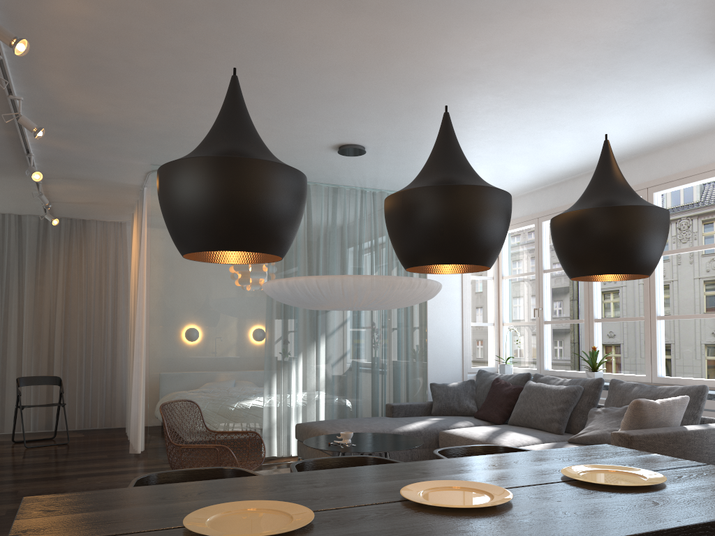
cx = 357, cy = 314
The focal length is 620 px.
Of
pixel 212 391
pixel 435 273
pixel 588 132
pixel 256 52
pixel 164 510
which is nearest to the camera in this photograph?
pixel 164 510

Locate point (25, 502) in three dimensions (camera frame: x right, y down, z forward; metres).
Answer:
(-1.04, 0.59, 1.93)

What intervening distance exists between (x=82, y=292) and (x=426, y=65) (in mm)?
6035

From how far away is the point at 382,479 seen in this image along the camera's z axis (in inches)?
88.3

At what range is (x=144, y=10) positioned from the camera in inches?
118

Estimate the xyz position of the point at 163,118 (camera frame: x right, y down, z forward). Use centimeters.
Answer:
(-141, -141, 447)

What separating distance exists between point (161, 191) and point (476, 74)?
8.83 ft

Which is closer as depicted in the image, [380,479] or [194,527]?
[194,527]

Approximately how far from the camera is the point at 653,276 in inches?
203

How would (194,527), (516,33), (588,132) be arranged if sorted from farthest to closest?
(588,132) > (516,33) > (194,527)

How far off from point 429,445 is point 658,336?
57.1ft

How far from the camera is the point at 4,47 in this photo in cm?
338

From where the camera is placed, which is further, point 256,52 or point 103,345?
point 103,345

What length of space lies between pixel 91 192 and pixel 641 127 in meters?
5.41

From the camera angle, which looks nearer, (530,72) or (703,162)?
(530,72)

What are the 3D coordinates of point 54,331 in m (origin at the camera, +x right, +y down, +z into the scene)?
(-3.87, 0.21, 7.87)

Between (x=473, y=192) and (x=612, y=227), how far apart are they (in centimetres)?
60

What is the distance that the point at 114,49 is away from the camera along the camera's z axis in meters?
3.40

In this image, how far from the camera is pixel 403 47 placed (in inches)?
133

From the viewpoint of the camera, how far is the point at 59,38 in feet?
10.8

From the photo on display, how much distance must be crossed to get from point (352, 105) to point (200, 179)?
291 centimetres

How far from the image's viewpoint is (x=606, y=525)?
66.0 inches

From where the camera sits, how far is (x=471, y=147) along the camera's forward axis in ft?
16.8
